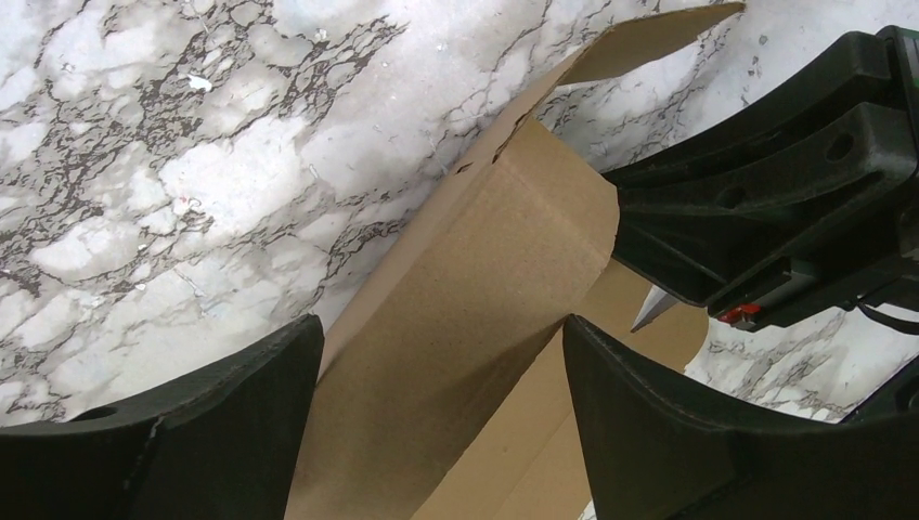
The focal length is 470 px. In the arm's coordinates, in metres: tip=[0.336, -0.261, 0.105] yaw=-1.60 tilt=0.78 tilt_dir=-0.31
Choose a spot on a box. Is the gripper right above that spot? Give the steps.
Box: pixel (495, 260)
Going straight down, the gripper lands at: (441, 324)
Gap right in the picture ≈ 0.014 m
Gap up in the picture ≈ 0.021 m
Picture right, in the arm's axes = (cos(yaw), sin(yaw)) = (cos(-1.60), sin(-1.60)) = (-0.029, -1.000)
Picture up, in the arm's axes = (-sin(yaw), cos(yaw)) = (1.000, -0.029)
Move = gap right × picture right + gap up × picture up = 0.014 × (-0.029, -1.000) + 0.021 × (1.000, -0.029) = (0.021, -0.015) m
Target = tip + move = (0.336, -0.261) + (0.021, -0.015) = (0.357, -0.276) m
Length of the move = √(0.021² + (-0.015)²) = 0.026 m
Lined up (within 0.02 m)? 0.026 ≥ 0.02, so no
